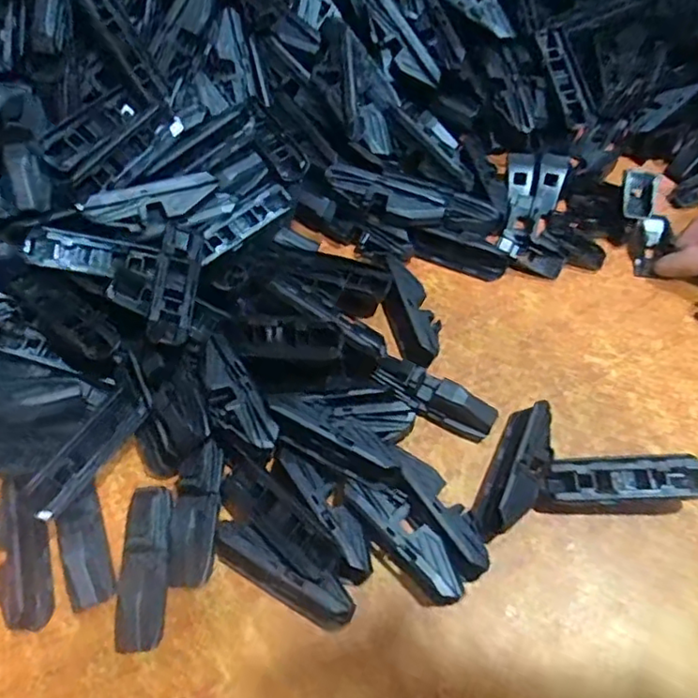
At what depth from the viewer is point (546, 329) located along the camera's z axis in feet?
1.168

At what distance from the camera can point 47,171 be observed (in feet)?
1.062

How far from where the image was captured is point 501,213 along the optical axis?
37.8cm

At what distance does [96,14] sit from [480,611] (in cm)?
36.4

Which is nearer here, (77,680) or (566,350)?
(77,680)

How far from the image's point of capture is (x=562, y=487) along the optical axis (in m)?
0.297

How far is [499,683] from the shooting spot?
0.268 meters

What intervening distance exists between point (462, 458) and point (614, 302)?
0.136 meters

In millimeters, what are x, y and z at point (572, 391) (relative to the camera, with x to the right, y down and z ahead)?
(122, 23, 336)

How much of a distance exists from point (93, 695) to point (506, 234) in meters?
0.326

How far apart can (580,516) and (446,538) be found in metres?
0.071

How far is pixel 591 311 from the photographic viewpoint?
1.181 ft

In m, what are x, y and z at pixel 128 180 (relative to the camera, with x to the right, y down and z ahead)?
(-0.122, -0.093, 0.342)

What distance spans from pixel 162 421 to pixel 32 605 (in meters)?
0.100

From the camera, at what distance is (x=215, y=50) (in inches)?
16.00

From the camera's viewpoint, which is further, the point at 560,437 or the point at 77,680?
the point at 560,437

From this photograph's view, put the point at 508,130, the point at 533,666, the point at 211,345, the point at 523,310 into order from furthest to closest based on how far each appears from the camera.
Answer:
1. the point at 508,130
2. the point at 523,310
3. the point at 211,345
4. the point at 533,666

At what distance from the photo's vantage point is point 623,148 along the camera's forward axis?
42.0 cm

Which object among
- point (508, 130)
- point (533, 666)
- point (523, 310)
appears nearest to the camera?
point (533, 666)

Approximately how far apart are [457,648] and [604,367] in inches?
6.66

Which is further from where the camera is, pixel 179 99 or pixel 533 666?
pixel 179 99

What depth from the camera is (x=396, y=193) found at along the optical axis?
361 mm

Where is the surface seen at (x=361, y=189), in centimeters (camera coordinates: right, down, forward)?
(0.7, -9.3, 36.1)
